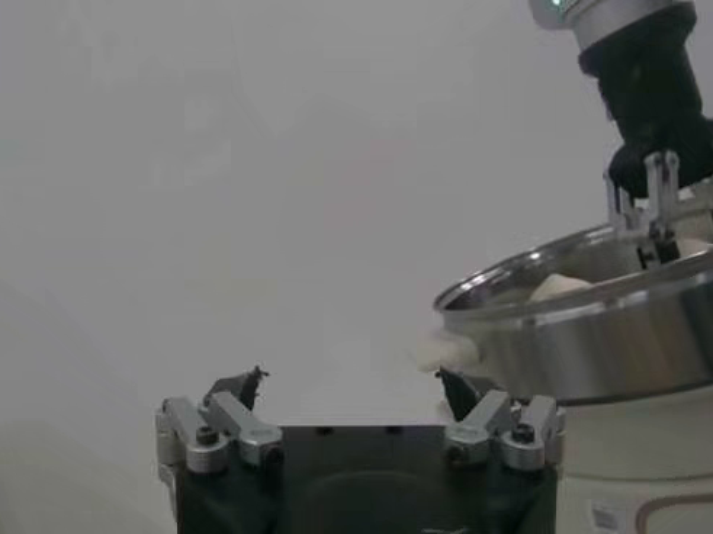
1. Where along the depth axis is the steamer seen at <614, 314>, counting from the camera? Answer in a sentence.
I'd estimate 29.5 centimeters.
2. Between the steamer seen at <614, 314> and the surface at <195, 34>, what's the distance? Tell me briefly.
64.0 centimeters or so.
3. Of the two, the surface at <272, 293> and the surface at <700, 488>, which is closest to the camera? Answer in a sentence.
The closer one is the surface at <700, 488>.
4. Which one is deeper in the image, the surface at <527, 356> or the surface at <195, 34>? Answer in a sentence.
My answer is the surface at <195, 34>.
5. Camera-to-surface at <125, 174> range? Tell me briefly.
Somewhere near 64.1 centimeters.
